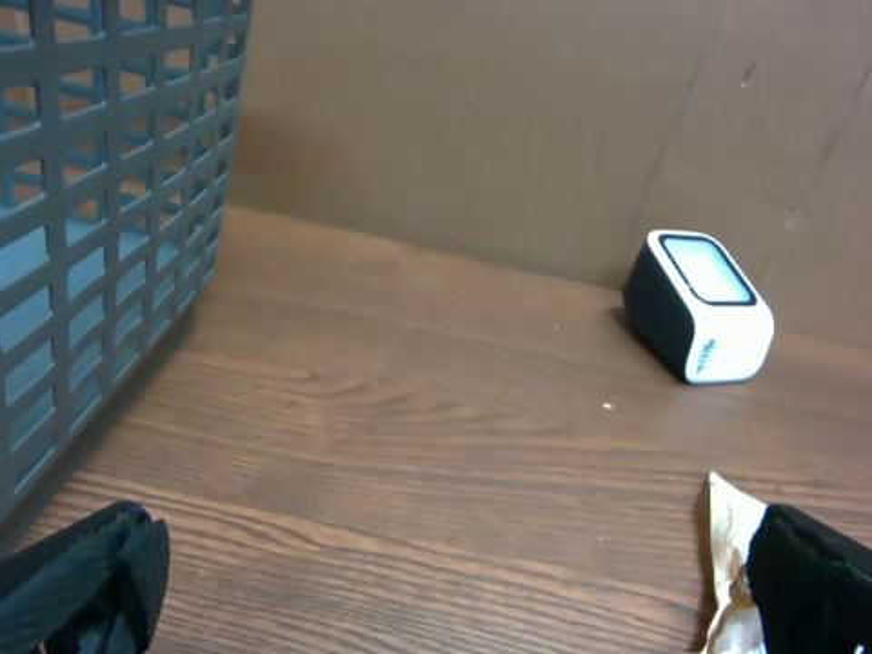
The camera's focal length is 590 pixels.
How far is the scanner at (700, 304) from where the fingertips are?
1. 9.4 in
2. 17.2 in
3. 5.1 in
4. 31.4 in
2
